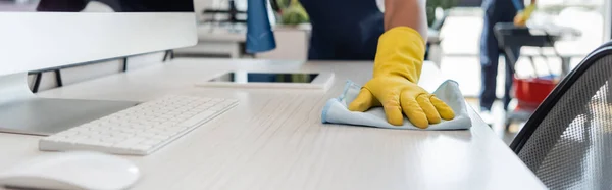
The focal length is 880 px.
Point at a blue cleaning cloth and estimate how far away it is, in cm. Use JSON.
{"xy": [379, 117], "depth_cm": 126.4}
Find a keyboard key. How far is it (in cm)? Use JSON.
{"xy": [197, 119], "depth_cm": 125.1}
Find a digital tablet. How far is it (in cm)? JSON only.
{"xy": [271, 80], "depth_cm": 169.9}
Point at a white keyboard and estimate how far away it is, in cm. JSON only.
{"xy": [139, 127], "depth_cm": 117.0}
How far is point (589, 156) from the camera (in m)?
1.29
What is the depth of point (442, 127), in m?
1.21
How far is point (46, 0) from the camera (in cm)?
126.1
